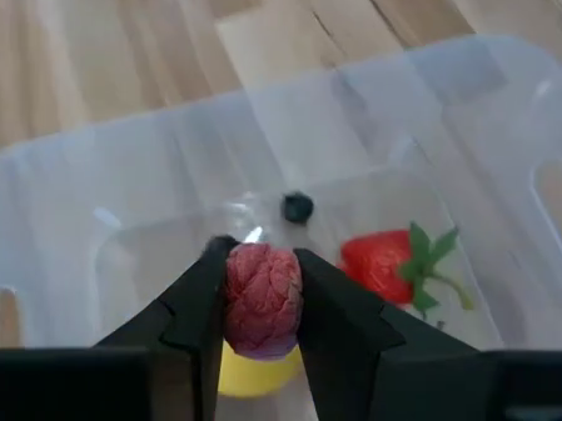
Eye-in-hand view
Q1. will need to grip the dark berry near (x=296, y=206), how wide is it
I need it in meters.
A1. 0.014 meters

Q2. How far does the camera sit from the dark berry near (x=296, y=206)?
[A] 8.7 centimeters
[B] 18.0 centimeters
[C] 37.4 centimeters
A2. B

